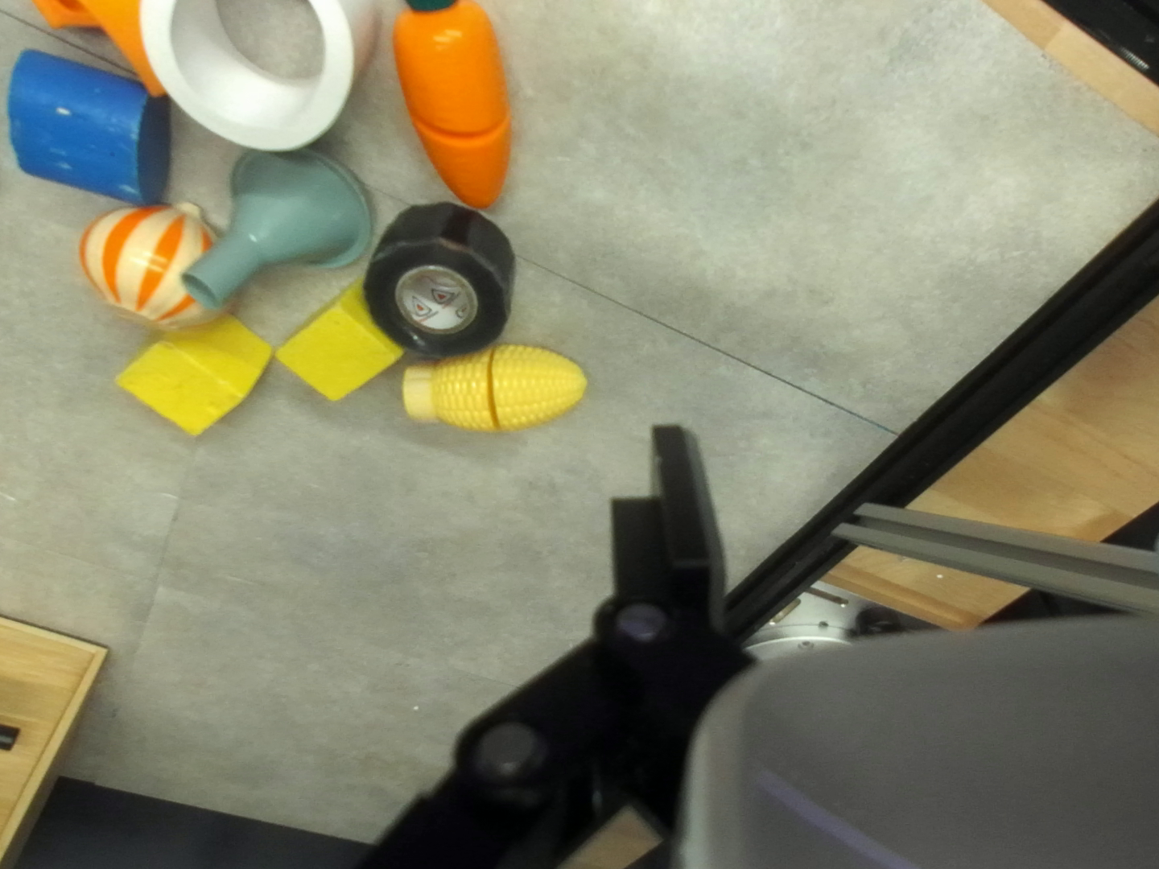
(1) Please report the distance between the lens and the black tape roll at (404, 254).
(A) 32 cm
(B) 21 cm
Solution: A
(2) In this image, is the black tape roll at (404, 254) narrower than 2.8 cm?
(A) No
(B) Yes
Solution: A
